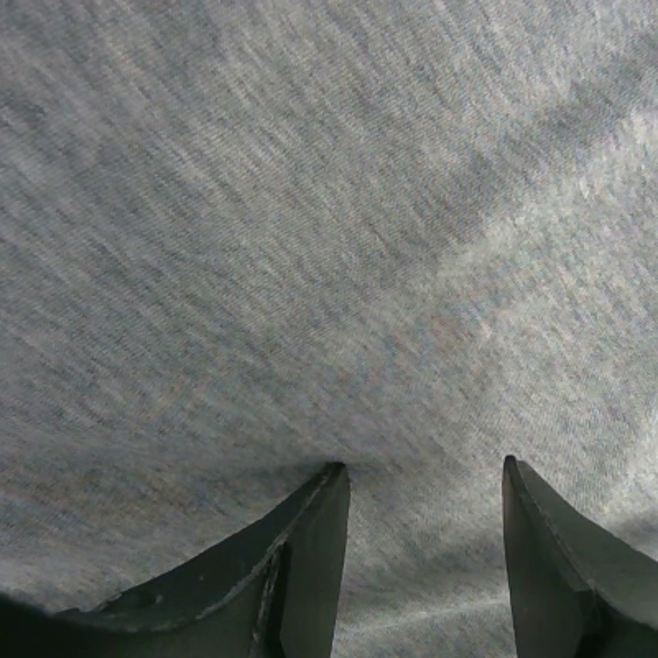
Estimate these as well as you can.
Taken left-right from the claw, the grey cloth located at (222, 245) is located 3.5 cm left.
